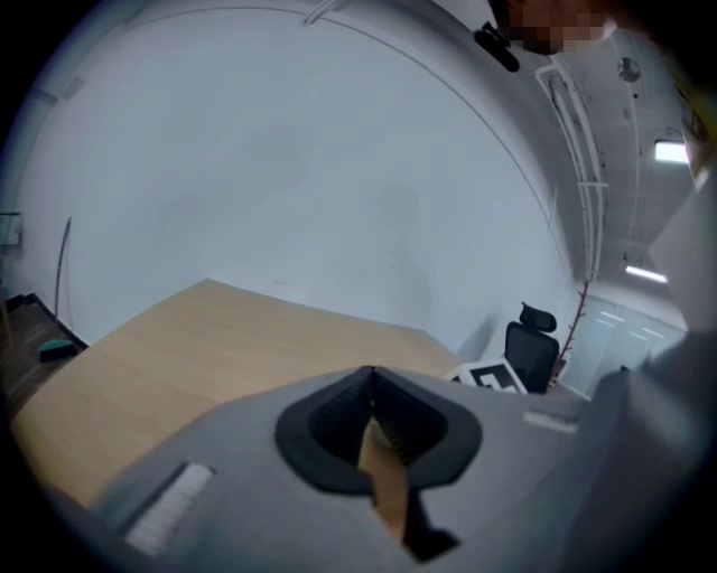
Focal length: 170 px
The segment joining the surface at <232, 385> and the surface at <445, 278> has a length of 85.6 centimeters.
Along the camera's viewing axis, the surface at <294, 234> is 51.6 centimeters out.
The distance between the lens and the surface at <323, 186> is 50.7 centimeters.
